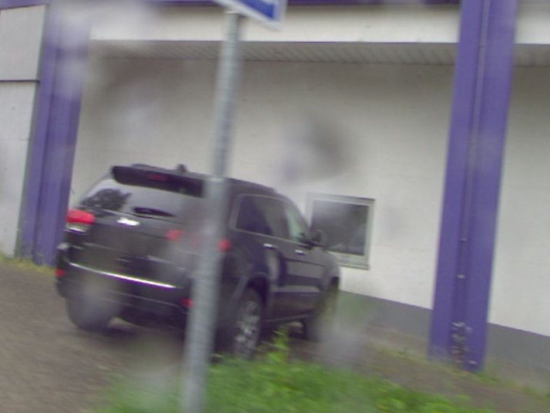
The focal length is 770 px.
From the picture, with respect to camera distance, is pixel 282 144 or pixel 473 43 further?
pixel 282 144

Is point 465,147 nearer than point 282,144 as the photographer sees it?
Yes

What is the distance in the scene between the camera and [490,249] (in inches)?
406

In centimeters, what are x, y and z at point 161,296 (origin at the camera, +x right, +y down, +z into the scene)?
(-99, 75, 661)

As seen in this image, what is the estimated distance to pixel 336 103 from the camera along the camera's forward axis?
13440 mm

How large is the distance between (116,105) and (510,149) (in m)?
7.35

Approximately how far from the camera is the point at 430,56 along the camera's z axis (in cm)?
1233

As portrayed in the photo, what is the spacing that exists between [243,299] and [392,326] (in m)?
6.23

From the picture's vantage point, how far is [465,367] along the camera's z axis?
1027 cm

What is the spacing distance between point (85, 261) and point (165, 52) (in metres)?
7.72

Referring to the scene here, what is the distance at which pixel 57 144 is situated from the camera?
41.7 feet

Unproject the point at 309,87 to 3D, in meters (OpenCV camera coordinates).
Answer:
(0.57, -2.03, 13.62)

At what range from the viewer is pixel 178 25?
12.5m

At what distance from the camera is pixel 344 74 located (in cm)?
1342

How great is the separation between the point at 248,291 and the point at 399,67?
23.9 ft

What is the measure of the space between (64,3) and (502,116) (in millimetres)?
7433

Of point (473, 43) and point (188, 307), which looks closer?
point (188, 307)

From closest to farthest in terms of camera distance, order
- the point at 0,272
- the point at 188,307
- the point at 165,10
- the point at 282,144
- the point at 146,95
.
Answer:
the point at 188,307 → the point at 0,272 → the point at 165,10 → the point at 282,144 → the point at 146,95

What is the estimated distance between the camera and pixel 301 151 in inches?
535

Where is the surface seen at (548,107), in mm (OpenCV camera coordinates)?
(4195, -1484, 12318)

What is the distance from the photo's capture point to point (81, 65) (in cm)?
1283

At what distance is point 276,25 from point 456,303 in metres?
6.44

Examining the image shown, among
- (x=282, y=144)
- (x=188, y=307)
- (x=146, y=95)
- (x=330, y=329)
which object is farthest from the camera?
(x=146, y=95)
